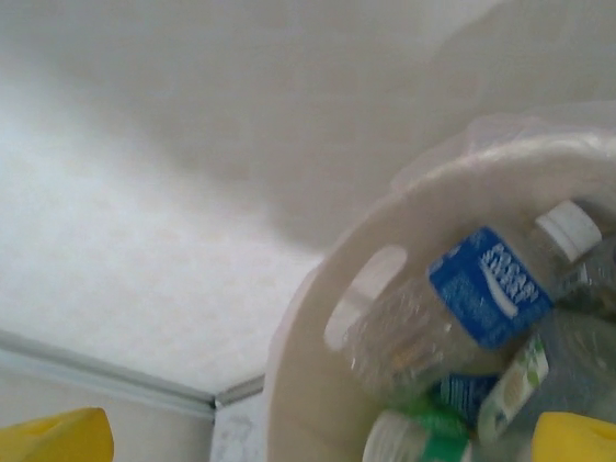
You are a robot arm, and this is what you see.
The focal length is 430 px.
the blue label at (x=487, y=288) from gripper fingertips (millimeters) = 171
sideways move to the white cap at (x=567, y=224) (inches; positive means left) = -5
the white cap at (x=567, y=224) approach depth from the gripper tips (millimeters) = 159
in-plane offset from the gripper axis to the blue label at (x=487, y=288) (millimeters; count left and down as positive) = [-89, 37]
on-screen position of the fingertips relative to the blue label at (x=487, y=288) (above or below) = below
